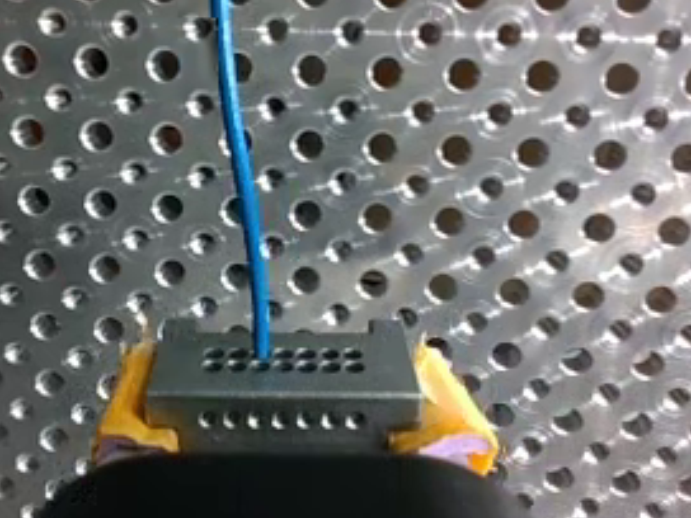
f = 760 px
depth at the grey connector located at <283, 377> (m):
0.116
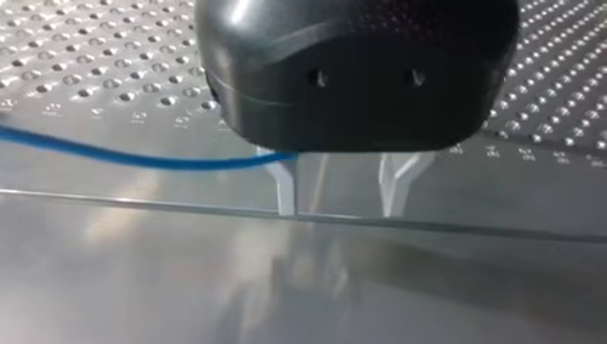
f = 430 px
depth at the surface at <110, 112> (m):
0.210
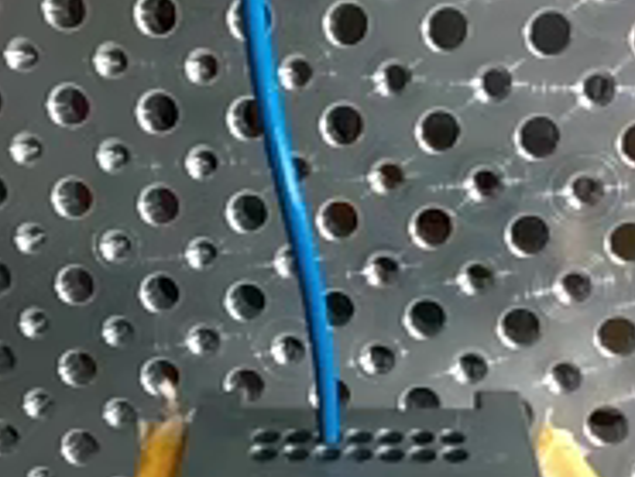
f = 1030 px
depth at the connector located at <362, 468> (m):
0.116
